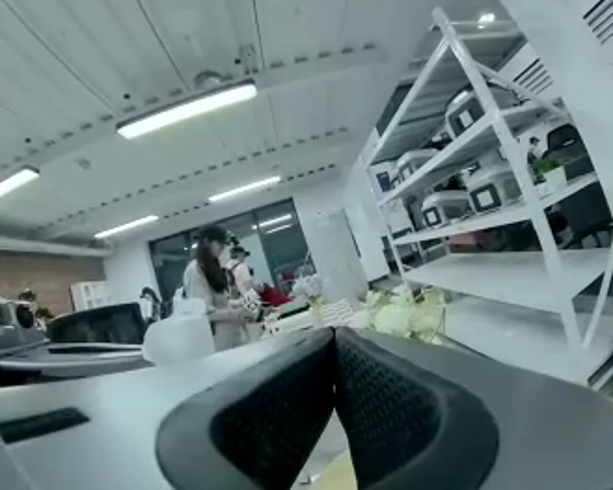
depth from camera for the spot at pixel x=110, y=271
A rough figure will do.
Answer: ~509 centimeters.
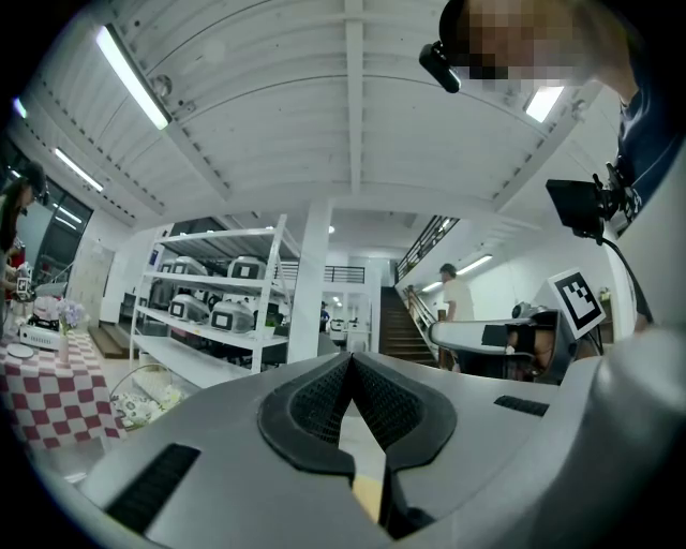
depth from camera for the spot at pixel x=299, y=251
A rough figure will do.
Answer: ~164 centimeters.
